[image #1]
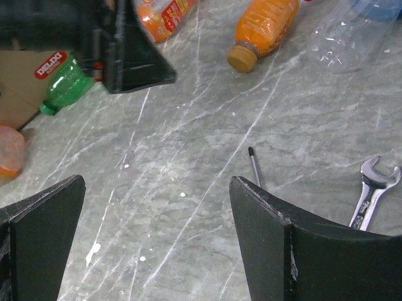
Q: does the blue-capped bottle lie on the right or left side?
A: Right
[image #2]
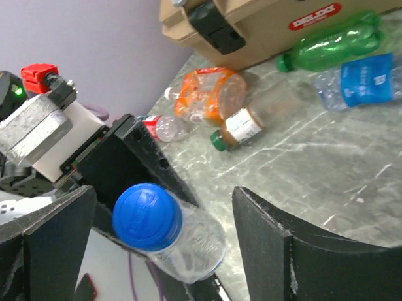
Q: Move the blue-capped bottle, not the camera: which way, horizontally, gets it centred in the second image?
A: Left
